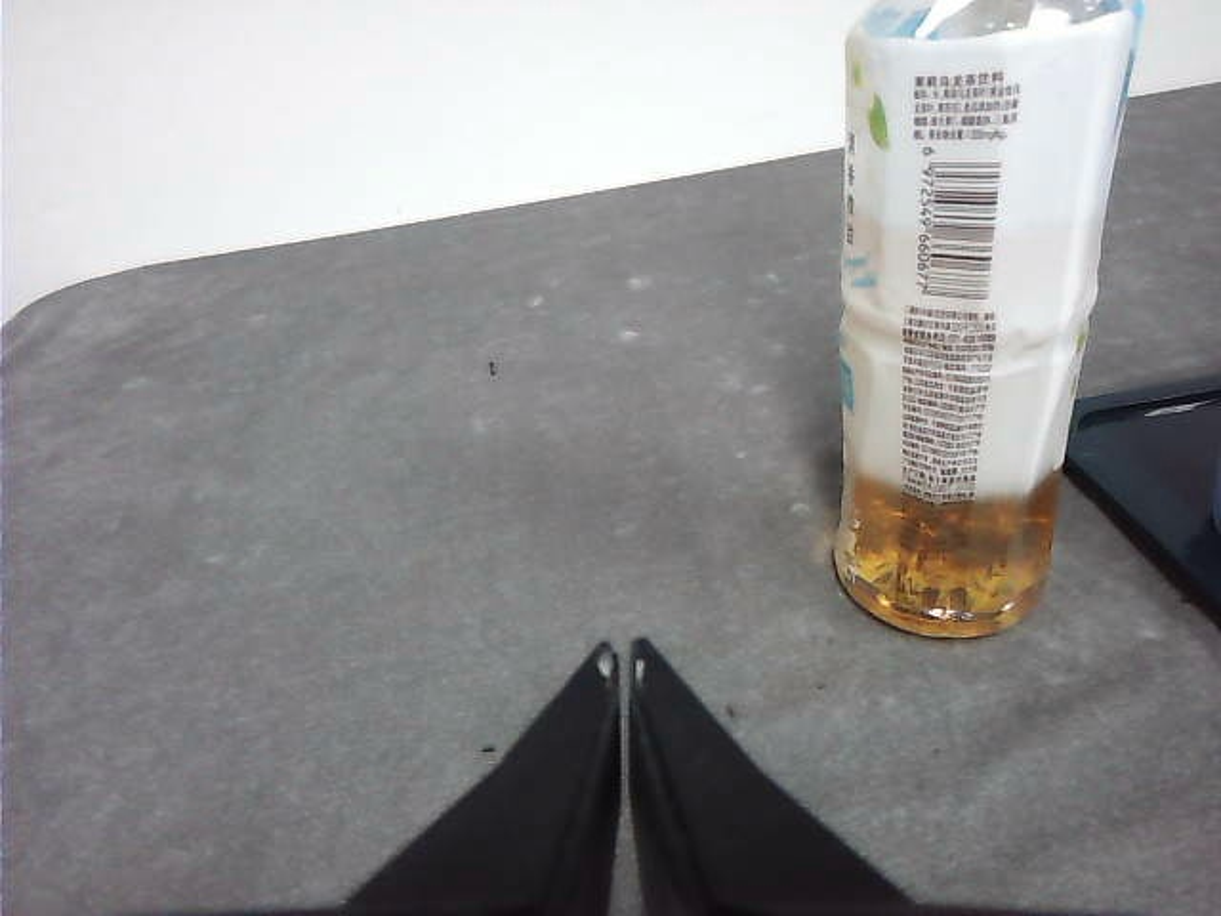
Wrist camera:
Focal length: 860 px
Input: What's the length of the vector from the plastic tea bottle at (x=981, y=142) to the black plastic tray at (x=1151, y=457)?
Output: approximately 7.2 inches
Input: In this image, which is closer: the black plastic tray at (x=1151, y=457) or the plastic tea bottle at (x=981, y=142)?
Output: the plastic tea bottle
